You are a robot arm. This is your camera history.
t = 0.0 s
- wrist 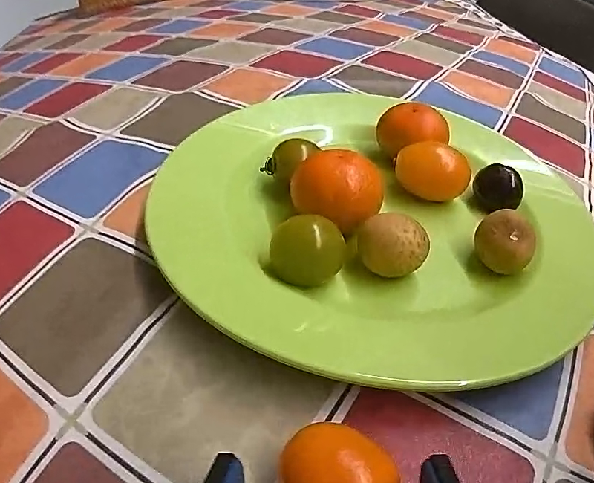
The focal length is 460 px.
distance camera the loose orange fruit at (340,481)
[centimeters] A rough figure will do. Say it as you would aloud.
ten centimetres
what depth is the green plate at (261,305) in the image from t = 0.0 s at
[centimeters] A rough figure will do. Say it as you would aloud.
sixteen centimetres
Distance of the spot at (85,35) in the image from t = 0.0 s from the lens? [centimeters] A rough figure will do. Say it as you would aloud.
fifty-seven centimetres
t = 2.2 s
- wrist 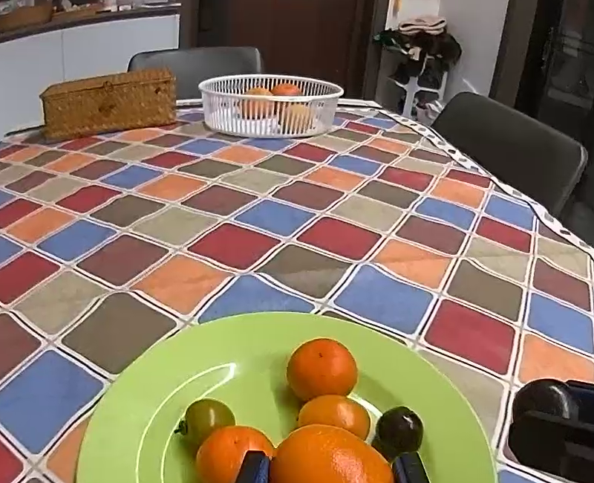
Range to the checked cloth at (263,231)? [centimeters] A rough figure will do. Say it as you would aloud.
forty-six centimetres
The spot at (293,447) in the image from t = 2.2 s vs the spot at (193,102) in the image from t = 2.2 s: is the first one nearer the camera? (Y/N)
Y
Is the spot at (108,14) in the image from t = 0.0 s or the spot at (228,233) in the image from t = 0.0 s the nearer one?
the spot at (228,233) in the image from t = 0.0 s
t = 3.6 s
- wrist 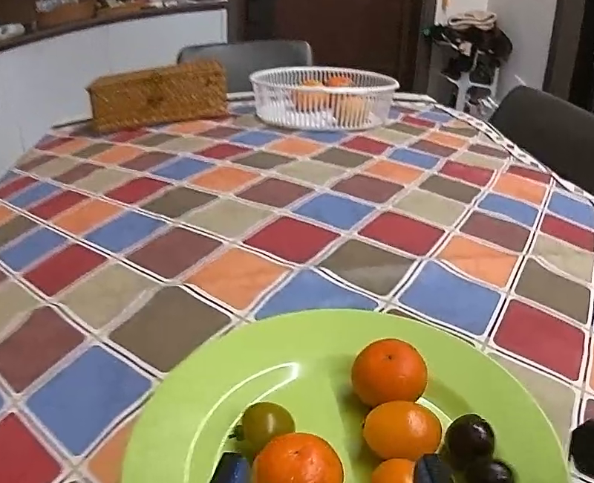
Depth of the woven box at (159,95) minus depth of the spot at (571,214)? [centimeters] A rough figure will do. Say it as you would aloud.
twenty-eight centimetres
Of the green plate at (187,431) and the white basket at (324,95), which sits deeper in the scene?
the white basket
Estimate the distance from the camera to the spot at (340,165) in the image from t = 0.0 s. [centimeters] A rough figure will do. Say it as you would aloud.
nineteen centimetres
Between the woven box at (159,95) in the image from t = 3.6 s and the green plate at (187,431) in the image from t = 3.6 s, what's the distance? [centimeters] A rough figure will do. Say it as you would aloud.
seventy centimetres
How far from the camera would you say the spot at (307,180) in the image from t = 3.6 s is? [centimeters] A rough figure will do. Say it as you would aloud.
fifty-four centimetres
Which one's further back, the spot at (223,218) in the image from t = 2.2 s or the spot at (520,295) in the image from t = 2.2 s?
the spot at (223,218) in the image from t = 2.2 s
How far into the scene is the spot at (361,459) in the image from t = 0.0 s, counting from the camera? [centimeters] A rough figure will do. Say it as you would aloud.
ten centimetres
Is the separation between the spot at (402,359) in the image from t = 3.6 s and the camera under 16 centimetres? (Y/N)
N
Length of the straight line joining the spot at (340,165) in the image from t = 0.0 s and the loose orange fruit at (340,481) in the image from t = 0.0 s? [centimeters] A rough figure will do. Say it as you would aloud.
thirteen centimetres
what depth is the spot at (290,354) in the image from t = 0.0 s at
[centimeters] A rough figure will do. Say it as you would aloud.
fourteen centimetres
